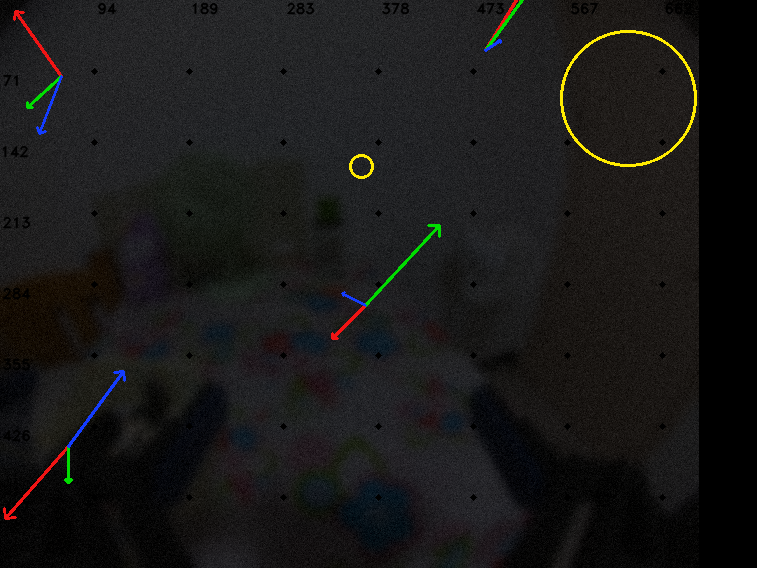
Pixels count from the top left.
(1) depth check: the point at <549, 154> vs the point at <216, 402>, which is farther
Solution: The point at <549, 154> is further away.
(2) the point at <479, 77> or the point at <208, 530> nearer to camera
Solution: The point at <208, 530>, I think.
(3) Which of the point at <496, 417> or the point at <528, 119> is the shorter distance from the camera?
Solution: Should be the point at <496, 417>.
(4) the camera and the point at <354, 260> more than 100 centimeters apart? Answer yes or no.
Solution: no
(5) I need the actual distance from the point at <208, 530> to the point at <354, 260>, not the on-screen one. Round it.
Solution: Roughly 71 centimeters.
